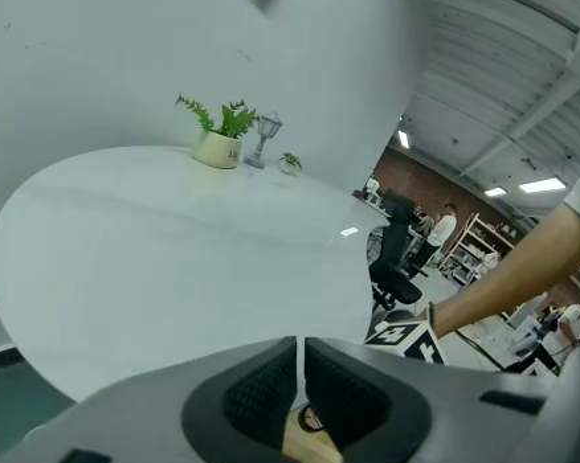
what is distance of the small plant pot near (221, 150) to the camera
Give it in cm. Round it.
Approx. 45 cm
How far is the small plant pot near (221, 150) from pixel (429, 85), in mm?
Approx. 3409 mm
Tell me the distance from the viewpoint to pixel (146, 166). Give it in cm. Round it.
Approx. 32 cm
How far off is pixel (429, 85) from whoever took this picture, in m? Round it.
Approx. 2.18 m
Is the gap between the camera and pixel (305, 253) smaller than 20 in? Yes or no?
Yes
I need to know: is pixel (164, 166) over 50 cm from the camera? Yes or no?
No
